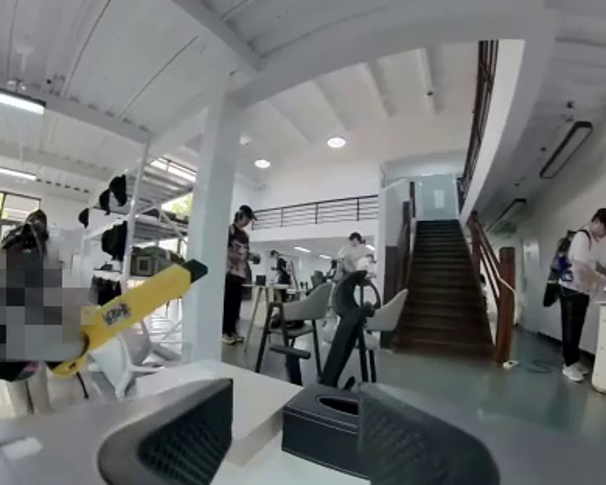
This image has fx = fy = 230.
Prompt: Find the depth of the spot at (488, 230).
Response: Approximately 450.8cm.

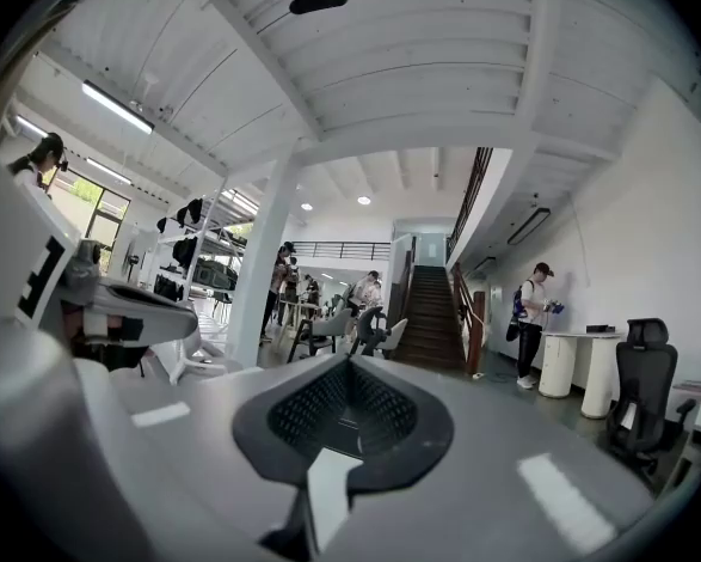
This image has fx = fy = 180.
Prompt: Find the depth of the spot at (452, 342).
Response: Approximately 309.9cm.

